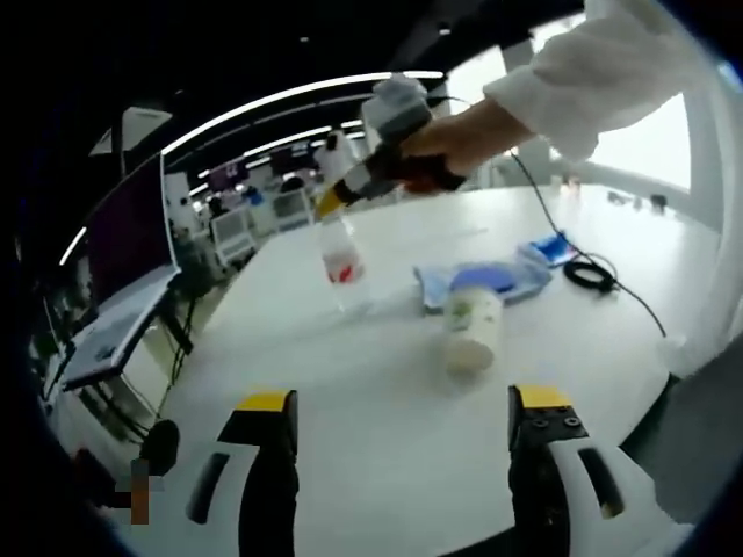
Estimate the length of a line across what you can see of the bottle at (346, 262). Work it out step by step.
Real span ~ 5.2 cm
Edge pixels: (325, 269), (360, 258)
Span in the image = sqrt((360 - 325)**2 + (269 - 258)**2) = 37 px
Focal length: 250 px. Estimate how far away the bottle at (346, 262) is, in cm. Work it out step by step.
Depth = focal length * real span / span in the image = 250 * 5.2 / 37 = 35.1 cm
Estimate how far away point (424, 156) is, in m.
0.239
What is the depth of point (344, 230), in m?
0.318
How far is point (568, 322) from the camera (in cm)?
27.9
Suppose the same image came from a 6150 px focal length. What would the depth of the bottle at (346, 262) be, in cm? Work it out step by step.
Depth = focal length * real span / span in the image = 6150 * 5.2 / 37 = 864.3 cm
